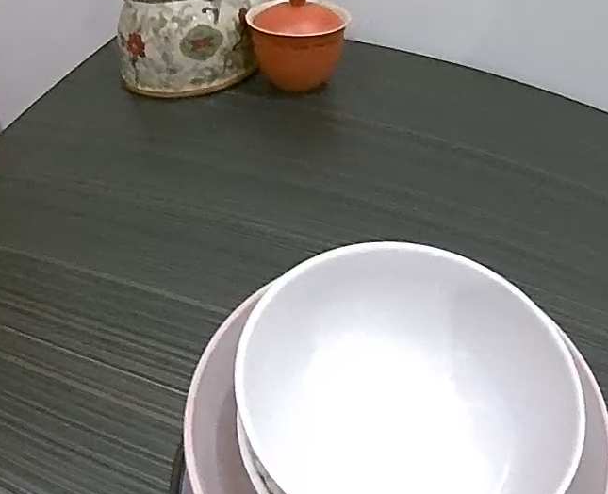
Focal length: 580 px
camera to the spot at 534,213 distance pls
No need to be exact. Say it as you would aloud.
forty centimetres
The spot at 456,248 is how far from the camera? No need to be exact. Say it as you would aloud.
thirty-seven centimetres
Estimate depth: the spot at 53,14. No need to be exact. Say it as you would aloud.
sixty-nine centimetres
